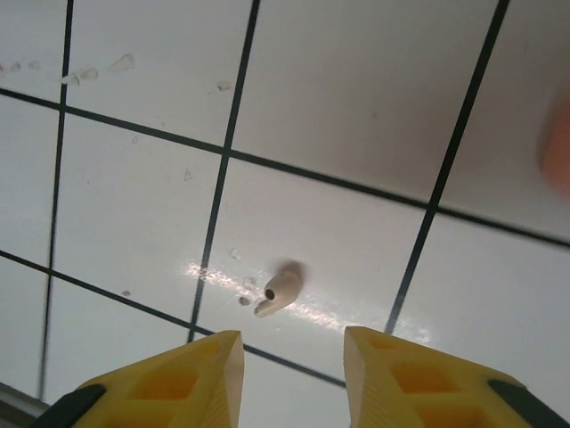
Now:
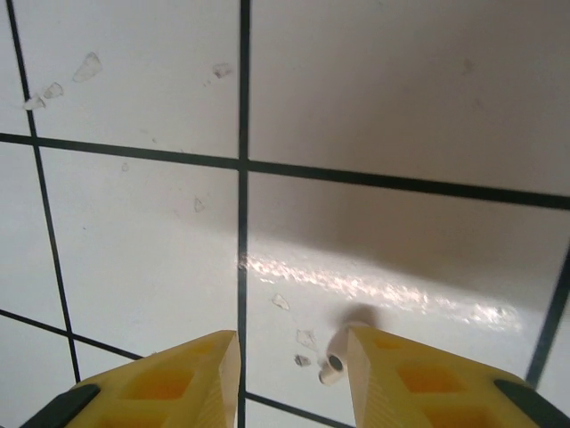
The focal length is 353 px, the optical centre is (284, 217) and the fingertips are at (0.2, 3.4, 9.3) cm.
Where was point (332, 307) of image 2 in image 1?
[272, 260]
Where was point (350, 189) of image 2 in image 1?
[298, 179]
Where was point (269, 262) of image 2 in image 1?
[232, 224]
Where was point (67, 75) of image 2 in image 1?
[104, 65]
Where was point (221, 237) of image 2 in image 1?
[200, 201]
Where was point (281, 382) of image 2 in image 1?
[226, 318]
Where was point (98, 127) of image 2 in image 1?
[120, 107]
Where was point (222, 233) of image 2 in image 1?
[201, 198]
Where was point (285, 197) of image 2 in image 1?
[252, 179]
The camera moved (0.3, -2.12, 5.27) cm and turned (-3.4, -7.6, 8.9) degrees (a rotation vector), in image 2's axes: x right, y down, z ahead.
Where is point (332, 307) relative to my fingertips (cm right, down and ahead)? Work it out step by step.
Same point in image 1: (272, 260)
Lens distortion: small
Without the rotation = (272, 260) rotated by (3.4, 7.6, -8.9) degrees = (324, 237)
Disparity in y = 237 - 307 = -70 px
Pixels from centre = 237 - 217 = 20 px
Depth = (focal length * move down - pixels from centre * move ahead) / disparity = (353 * (-2.12) - 20 * 5.27) / (-70) = (-748.36 - 105.4) / (-70) = -853.76 / (-70) = 12.2 cm
Right of the camera = (x - centre x) * depth / focal length = (332 - 284) * 12.2 / 353 = 1.7 cm
Down from the camera = (y - centre y) * depth / focal length = (307 - 217) * 12.2 / 353 = 3.1 cm
Offset = (right, down, depth) - fingertips = (1.7, 3.1, 12.2) - (0.2, 3.4, 9.3) = (1.5, -0.3, 2.9) cm
Would the fingertips close on that exact spot? no
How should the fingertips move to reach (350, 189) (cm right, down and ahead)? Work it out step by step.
Same point in image 1: (298, 179)
Lens distortion: small
Without the rotation = (298, 179) rotated by (3.4, 7.6, -8.9) degrees = (338, 152)
Disparity in y = 152 - 189 = -37 px
Pixels from centre = 152 - 217 = -65 px
Depth = (focal length * move down - pixels from centre * move ahead) / disparity = (353 * (-2.12) - (-65) * 5.27) / (-37) = (-748.36 - (-342.55)) / (-37) = -405.81 / (-37) = 11.0 cm
Right of the camera = (x - centre x) * depth / focal length = (350 - 284) * 11.0 / 353 = 2.1 cm
Down from the camera = (y - centre y) * depth / focal length = (189 - 217) * 11.0 / 353 = -0.9 cm
Offset = (right, down, depth) - fingertips = (2.1, -0.9, 11.0) - (0.2, 3.4, 9.3) = (1.9, -4.3, 1.7) cm
Would the fingertips close on that exact spot? no
